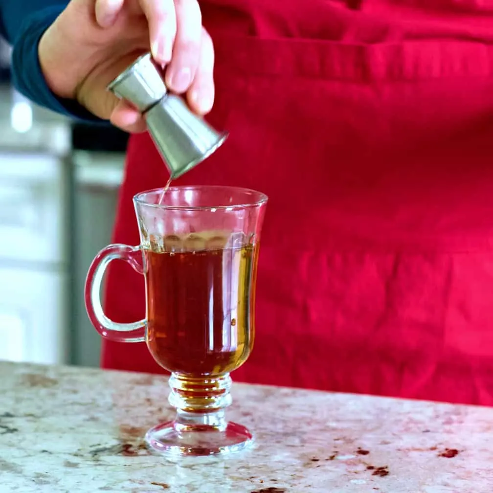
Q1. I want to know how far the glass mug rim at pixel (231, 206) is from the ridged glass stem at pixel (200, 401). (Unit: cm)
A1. 11.7 centimetres

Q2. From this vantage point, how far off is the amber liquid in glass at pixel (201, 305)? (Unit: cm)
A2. 74.2 centimetres

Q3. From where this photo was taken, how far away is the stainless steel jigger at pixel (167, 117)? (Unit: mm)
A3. 745 millimetres

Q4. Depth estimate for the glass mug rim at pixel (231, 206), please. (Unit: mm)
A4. 737 millimetres

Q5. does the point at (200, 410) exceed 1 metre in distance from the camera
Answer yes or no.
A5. No

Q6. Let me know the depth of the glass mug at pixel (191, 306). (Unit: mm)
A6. 742 millimetres

